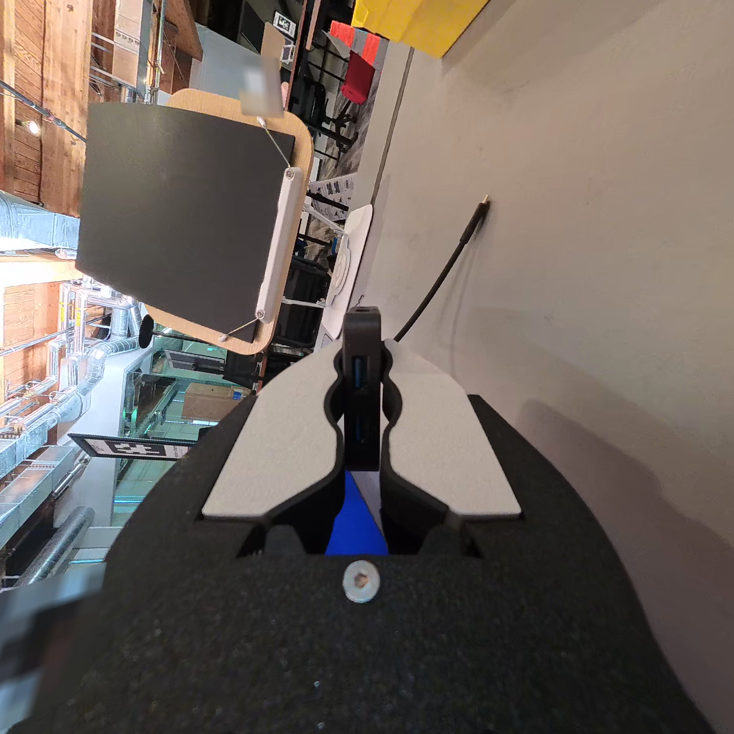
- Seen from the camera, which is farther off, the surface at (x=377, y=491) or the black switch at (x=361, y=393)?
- Probably the surface at (x=377, y=491).
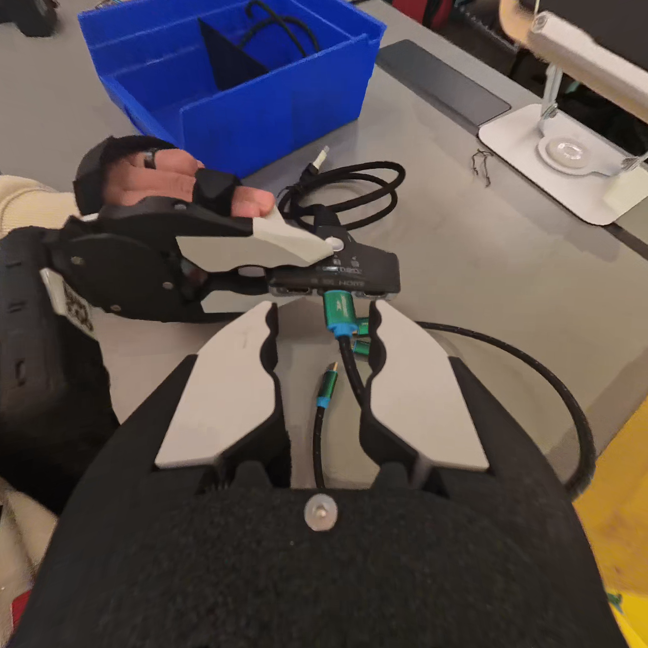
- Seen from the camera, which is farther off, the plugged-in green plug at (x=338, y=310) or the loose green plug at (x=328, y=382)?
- Probably the loose green plug.
